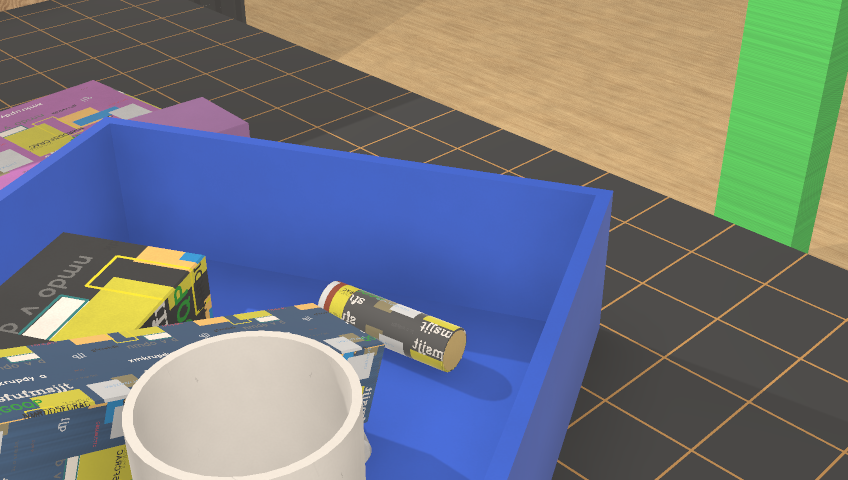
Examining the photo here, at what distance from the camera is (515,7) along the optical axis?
10.439 ft

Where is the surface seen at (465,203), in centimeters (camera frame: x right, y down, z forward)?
(1.9, -1.7, 48.4)

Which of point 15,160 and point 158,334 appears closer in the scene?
point 158,334

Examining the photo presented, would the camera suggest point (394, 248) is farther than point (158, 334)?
Yes

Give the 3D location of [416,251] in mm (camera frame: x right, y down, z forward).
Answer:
(-4, 6, 506)

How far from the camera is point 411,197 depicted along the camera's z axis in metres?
0.491

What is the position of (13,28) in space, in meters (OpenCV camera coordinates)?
(-0.342, -0.176, 0.869)

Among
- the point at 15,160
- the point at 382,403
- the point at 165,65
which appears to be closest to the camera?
the point at 382,403

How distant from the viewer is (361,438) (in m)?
0.307

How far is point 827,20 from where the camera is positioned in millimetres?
1532

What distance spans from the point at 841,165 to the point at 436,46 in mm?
1139

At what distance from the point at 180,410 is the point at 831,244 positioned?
1.857m

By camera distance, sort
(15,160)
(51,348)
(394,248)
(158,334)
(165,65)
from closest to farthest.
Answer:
1. (51,348)
2. (158,334)
3. (394,248)
4. (15,160)
5. (165,65)

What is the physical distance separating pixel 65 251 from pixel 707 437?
0.275 metres

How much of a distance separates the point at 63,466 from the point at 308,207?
0.223 metres

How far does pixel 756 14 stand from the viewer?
1.612m

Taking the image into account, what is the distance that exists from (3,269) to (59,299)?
88 millimetres

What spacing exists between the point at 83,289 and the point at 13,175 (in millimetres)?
208

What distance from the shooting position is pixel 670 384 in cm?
46.5

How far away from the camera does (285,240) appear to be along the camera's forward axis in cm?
52.8

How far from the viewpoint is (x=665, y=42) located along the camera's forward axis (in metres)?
2.918

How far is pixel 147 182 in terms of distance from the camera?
538 millimetres

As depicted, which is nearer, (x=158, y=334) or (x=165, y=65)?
(x=158, y=334)
